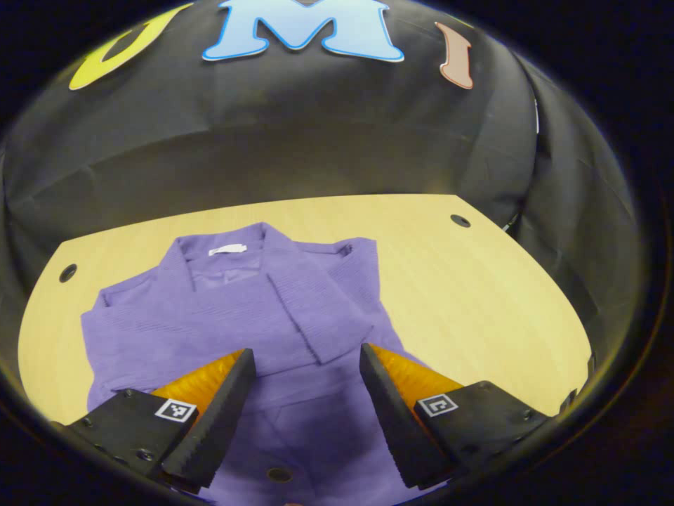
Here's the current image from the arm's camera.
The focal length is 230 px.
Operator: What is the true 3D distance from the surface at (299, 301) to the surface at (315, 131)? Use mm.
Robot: 339mm
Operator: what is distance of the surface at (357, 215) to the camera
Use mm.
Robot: 412mm
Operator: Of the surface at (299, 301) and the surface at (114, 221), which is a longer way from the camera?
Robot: the surface at (114, 221)
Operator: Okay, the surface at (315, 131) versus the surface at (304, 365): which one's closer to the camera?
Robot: the surface at (304, 365)
